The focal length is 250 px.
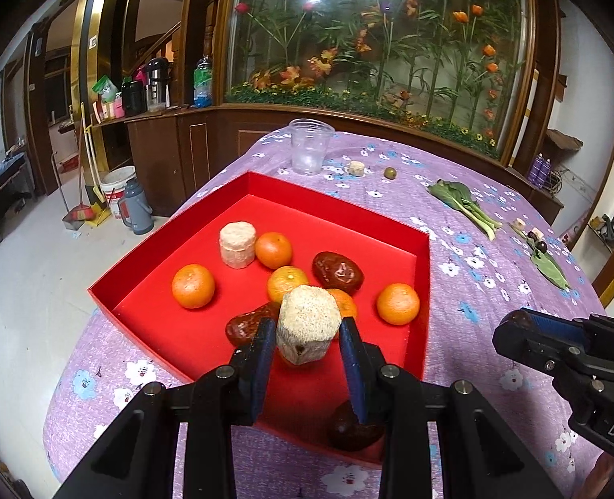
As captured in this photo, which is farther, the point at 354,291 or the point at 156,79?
the point at 156,79

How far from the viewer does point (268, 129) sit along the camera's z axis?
1.251 m

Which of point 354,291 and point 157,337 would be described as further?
point 354,291

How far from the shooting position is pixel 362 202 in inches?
14.02

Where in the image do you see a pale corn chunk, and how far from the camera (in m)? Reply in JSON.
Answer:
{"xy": [238, 245], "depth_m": 0.198}

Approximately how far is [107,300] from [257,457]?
0.159 metres

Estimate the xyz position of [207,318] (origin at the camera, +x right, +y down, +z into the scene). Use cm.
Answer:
(-7.6, 5.1, 17.1)

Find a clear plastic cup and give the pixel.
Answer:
(311, 145)

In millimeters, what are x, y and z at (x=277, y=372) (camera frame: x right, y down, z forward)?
(-20, 82, 149)

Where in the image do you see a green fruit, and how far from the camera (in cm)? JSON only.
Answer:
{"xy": [389, 174], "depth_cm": 44.6}

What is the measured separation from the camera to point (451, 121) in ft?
3.757

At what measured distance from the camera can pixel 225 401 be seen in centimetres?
6.4

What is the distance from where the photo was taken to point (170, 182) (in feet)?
4.461

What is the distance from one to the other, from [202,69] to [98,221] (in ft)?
4.462

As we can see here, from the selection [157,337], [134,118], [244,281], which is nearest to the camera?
[157,337]

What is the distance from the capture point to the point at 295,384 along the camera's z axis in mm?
145

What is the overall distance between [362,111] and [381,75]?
0.248 metres

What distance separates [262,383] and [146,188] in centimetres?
177.1

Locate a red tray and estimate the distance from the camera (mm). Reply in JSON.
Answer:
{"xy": [268, 182], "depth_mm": 296}

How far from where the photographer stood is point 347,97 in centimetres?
117.5

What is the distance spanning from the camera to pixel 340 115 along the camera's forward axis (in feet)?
3.789
